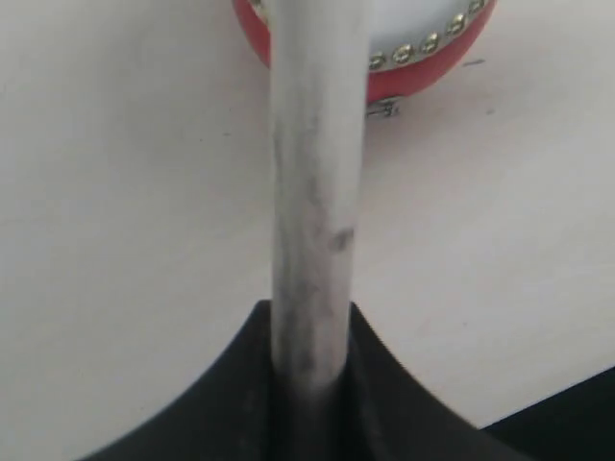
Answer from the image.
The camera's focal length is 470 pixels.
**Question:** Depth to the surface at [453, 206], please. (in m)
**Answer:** approx. 0.312 m

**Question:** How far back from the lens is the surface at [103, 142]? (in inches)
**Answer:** approx. 12.7 in

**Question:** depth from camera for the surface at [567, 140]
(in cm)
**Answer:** approx. 30.6 cm

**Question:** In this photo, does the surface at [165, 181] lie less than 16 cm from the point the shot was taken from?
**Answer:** no

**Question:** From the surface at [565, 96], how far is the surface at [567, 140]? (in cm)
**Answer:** approx. 2.8 cm

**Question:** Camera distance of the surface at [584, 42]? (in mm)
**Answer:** approx. 302 mm

